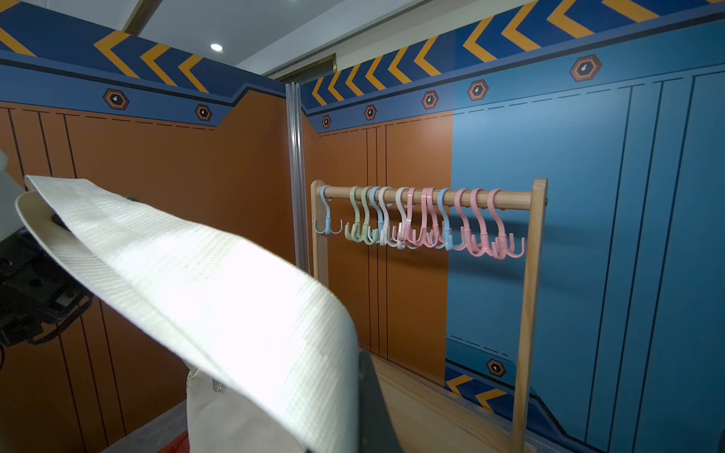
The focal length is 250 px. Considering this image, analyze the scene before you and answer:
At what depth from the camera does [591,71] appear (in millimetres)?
493

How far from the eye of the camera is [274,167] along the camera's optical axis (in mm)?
972

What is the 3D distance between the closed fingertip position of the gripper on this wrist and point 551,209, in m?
0.65

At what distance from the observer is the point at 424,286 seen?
780 millimetres

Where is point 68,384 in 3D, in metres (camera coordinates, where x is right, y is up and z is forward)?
(-0.667, -0.356, 0.592)

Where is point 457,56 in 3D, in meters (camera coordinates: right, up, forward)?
(0.256, 0.384, 0.633)

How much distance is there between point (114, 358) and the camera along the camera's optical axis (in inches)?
25.65

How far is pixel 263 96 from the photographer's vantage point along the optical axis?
912mm

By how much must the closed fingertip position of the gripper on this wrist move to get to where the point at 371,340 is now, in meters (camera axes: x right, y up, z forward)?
(0.062, -0.362, 0.849)

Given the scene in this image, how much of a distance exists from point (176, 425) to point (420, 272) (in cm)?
76.8

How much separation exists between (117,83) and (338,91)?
1.939ft

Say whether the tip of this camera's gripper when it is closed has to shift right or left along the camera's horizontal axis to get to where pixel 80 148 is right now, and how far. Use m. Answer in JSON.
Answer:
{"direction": "left", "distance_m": 0.618}

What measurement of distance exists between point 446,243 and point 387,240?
0.14 m

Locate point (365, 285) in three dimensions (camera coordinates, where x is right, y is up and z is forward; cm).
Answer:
(3.9, -21.6, 92.4)

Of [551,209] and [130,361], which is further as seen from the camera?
[130,361]

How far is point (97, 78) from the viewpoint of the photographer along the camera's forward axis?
58.2 cm

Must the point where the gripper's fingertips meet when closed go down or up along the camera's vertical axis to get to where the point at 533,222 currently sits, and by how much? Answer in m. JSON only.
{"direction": "up", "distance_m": 0.048}

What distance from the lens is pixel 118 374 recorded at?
661 millimetres

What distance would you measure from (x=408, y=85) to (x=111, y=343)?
3.320 ft

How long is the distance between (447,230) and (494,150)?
0.26 meters

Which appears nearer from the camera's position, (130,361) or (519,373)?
(519,373)

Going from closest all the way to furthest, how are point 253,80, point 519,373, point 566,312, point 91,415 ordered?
point 519,373 → point 566,312 → point 91,415 → point 253,80

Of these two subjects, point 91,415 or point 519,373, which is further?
point 91,415

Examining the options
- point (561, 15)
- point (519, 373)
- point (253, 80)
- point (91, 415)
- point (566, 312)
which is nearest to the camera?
point (519, 373)

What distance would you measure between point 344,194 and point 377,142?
25.5 cm

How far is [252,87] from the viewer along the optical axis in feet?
2.87

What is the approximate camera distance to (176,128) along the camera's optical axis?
2.337 feet
